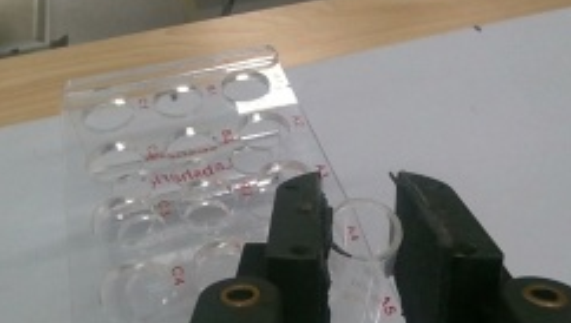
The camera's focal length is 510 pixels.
> The surface at (x=24, y=244) from the surface at (x=402, y=15), distance?
29.8 cm
> In three-dimensional space, how far apart are the surface at (x=392, y=166) and the surface at (x=215, y=178)?
12.4 cm
> I want to know how far the surface at (x=402, y=15) is from the camera.
39.1 cm
> Which is closer to the camera if you compare the surface at (x=215, y=178) and the surface at (x=41, y=147)?
the surface at (x=215, y=178)
> the camera and the surface at (x=119, y=29) less than 80 cm apart? Answer yes or no.
no
